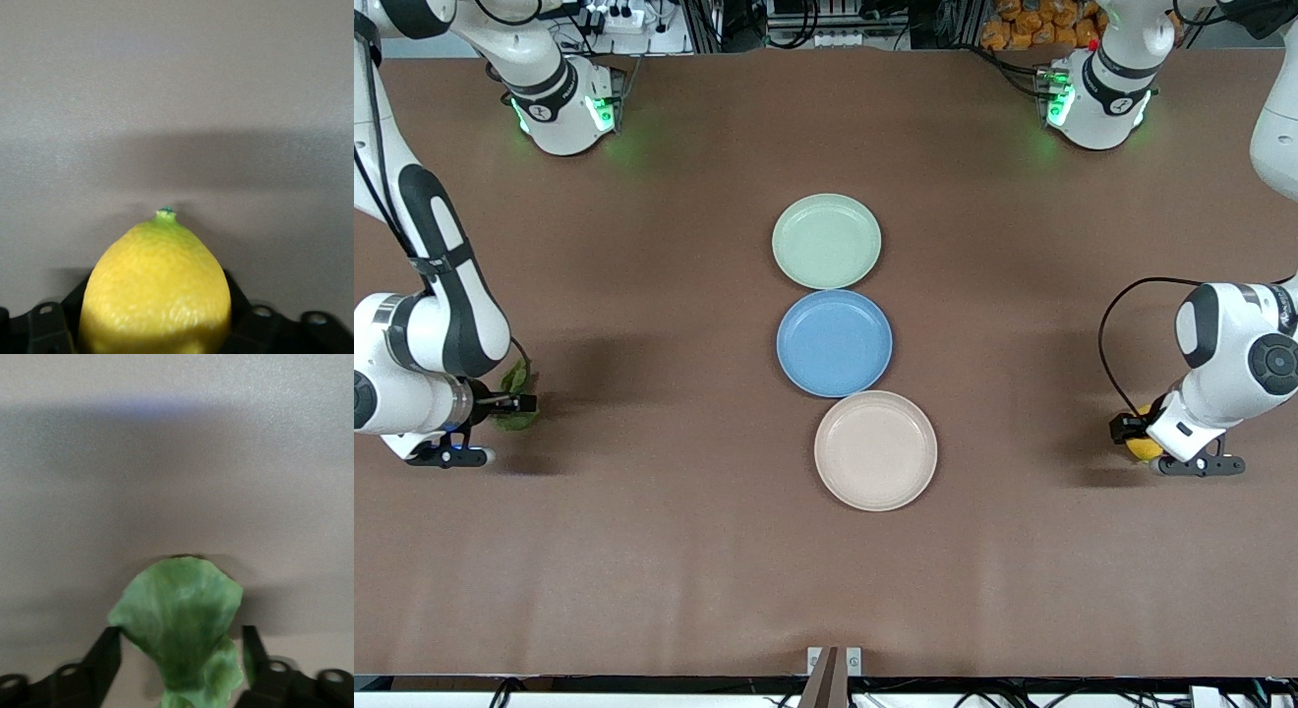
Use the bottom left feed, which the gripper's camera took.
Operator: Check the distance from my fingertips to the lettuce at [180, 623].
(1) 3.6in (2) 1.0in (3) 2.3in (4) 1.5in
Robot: (4) 1.5in
